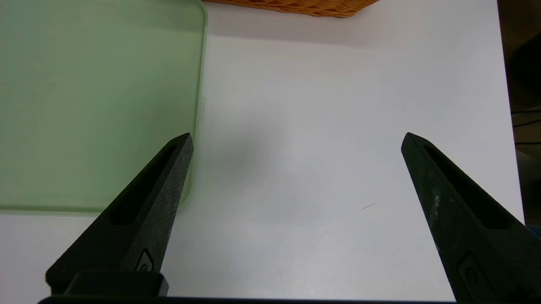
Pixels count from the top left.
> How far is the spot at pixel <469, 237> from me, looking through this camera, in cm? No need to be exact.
I'd estimate 7 centimeters.
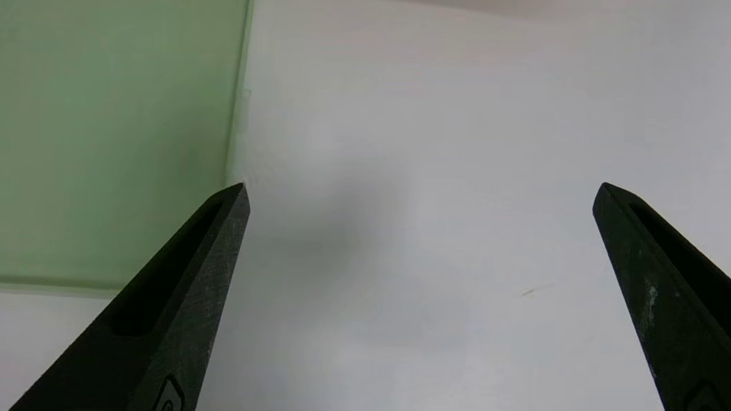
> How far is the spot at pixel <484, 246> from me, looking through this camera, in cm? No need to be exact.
I'd estimate 30 centimeters.
